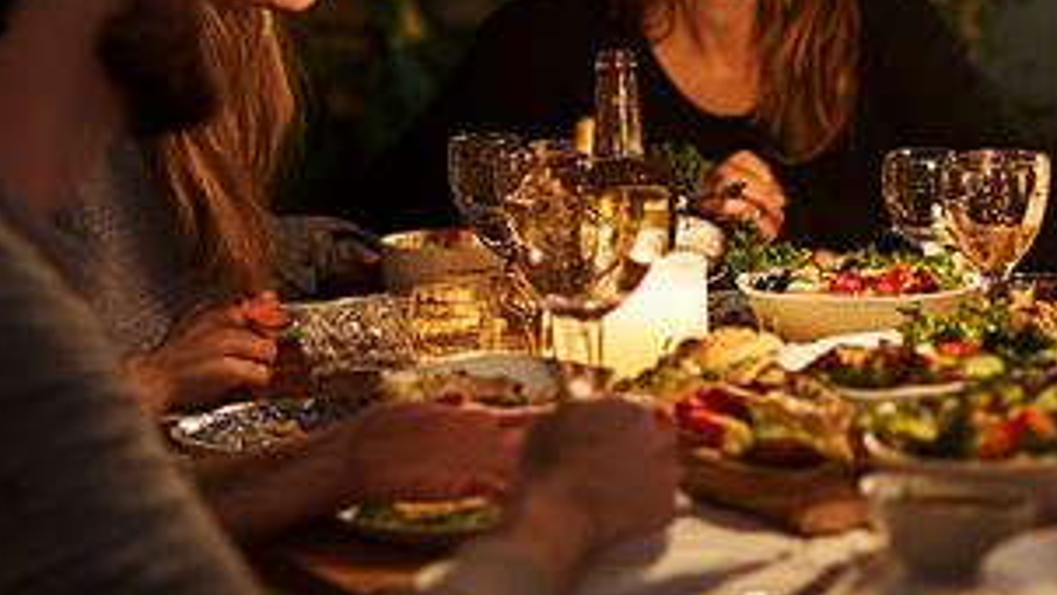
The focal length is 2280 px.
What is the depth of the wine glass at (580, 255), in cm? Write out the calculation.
Edge pixels: (584, 159), (584, 359)
Actual size: about 15.9 cm
Size in the image = 359 - 159 = 200 px
Depth = focal length * actual size / size in the image = 2280 * 15.9 / 200 = 181.3 cm
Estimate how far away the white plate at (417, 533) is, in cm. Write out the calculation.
Edge pixels: (334, 519), (495, 527)
Actual size: about 11.0 cm
Size in the image = sqrt((495 - 334)^2 + (527 - 519)^2) = 161 px
Depth = focal length * actual size / size in the image = 2280 * 11.0 / 161 = 155.8 cm
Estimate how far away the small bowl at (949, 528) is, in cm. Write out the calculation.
Edge pixels: (860, 492), (1038, 512)
Actual size: about 11.4 cm
Size in the image = sqrt((1038 - 860)^2 + (512 - 492)^2) = 179 px
Depth = focal length * actual size / size in the image = 2280 * 11.4 / 179 = 145.2 cm
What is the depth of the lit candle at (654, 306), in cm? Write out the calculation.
Edge pixels: (704, 258), (605, 365)
Actual size: about 13.1 cm
Size in the image = sqrt((704 - 605)^2 + (365 - 258)^2) = 146 px
Depth = focal length * actual size / size in the image = 2280 * 13.1 / 146 = 204.6 cm
